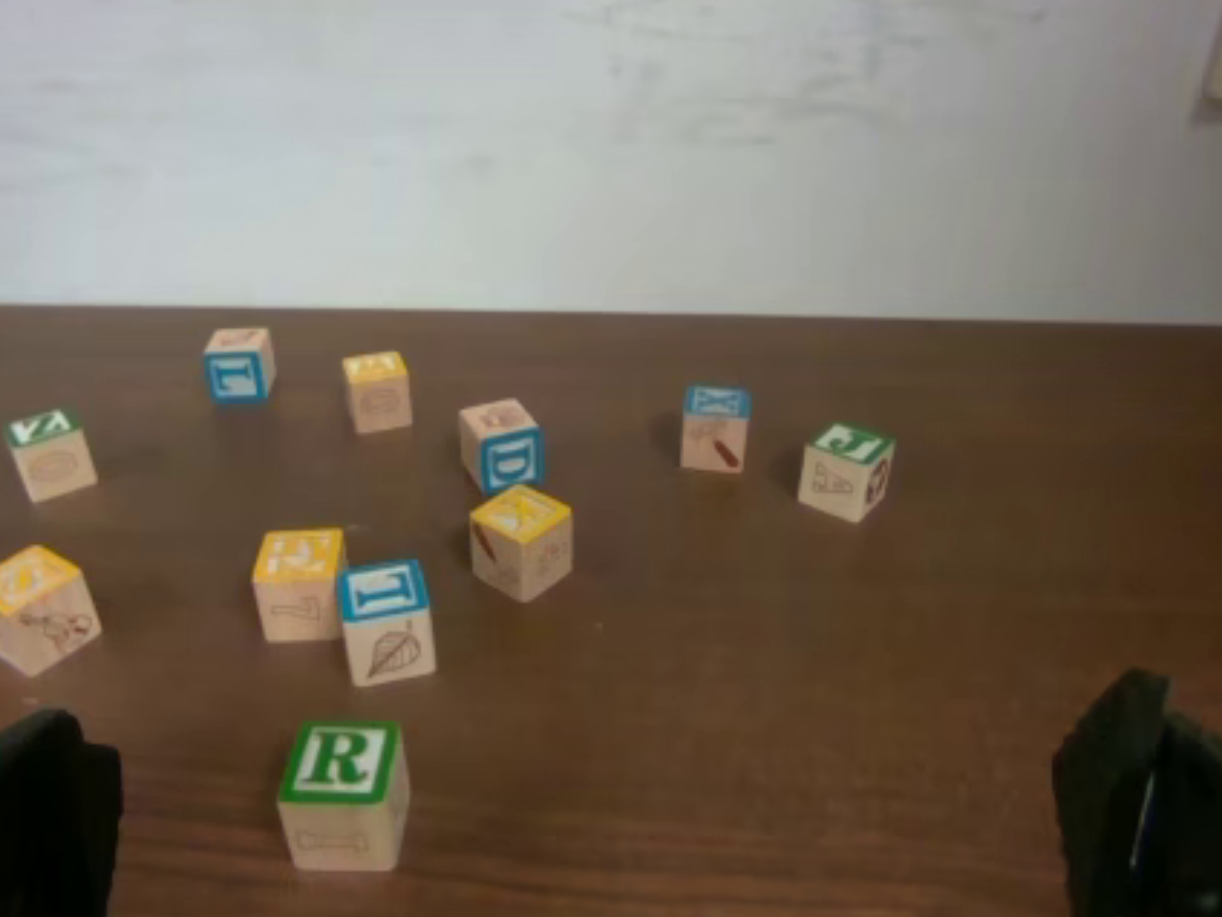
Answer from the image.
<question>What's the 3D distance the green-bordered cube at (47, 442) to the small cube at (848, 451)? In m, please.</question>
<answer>They're about 0.367 metres apart.</answer>
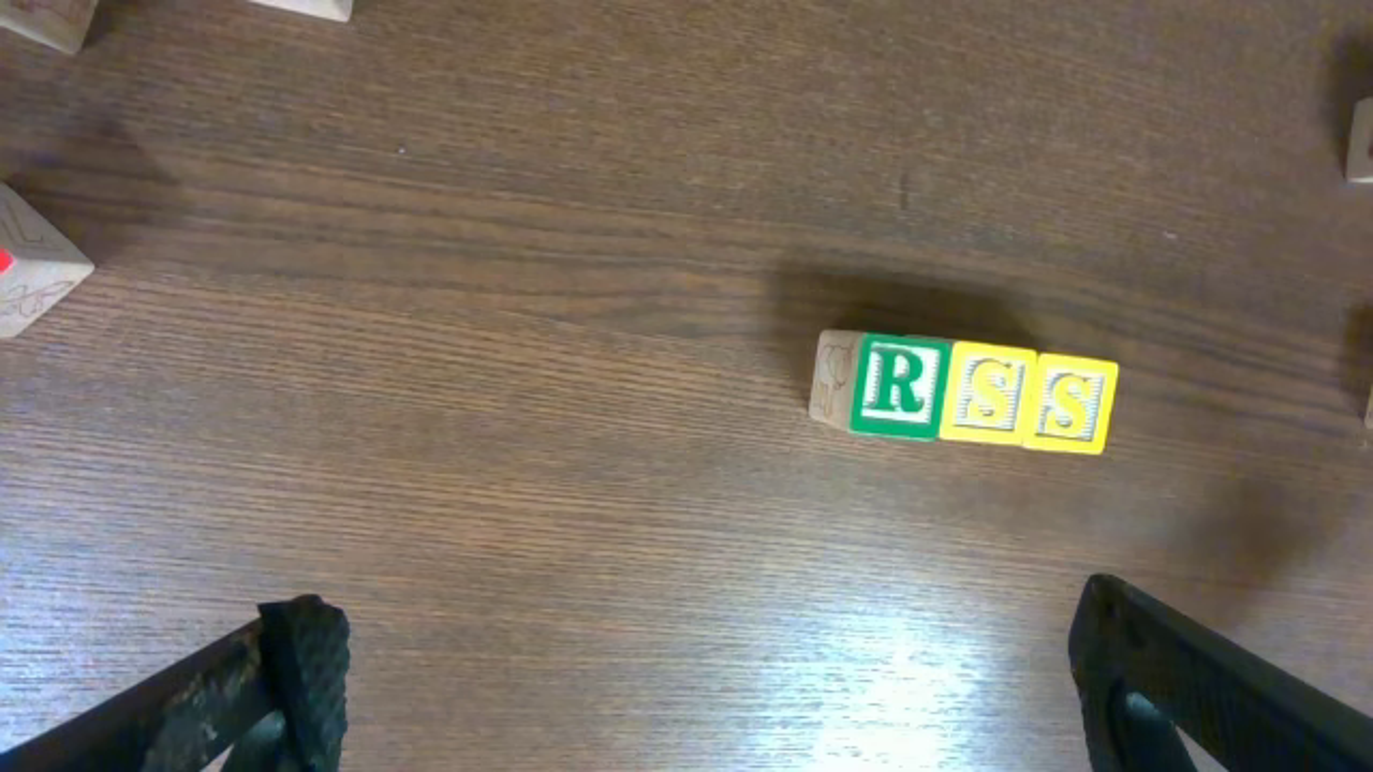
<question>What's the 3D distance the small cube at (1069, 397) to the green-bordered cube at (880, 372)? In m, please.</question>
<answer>They're about 0.067 metres apart.</answer>
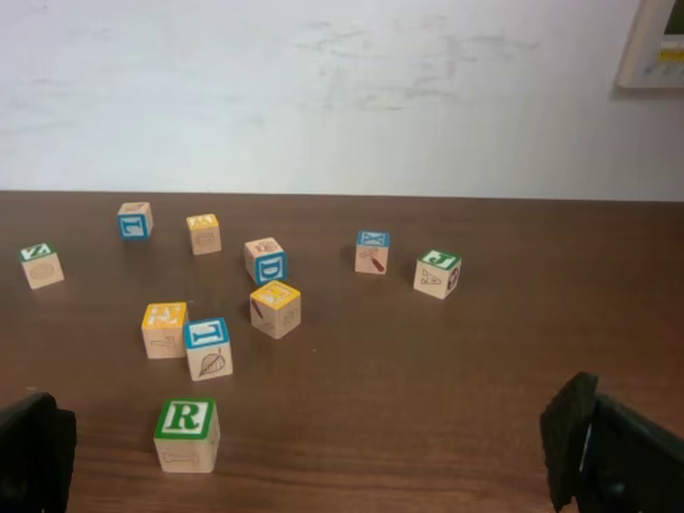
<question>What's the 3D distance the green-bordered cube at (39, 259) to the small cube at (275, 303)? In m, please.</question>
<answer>They're about 0.236 metres apart.</answer>
